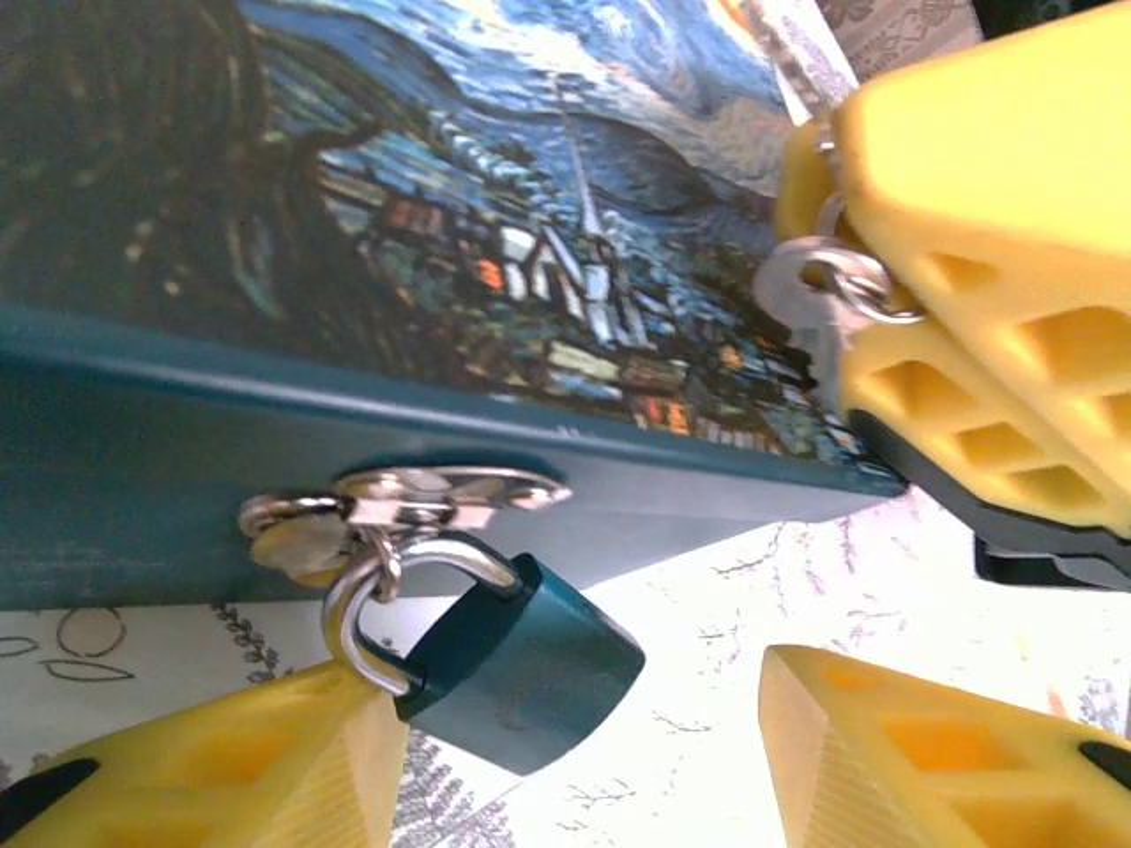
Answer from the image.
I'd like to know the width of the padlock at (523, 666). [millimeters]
24
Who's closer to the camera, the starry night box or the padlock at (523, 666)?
starry night box
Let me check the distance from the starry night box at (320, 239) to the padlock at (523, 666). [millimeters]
56
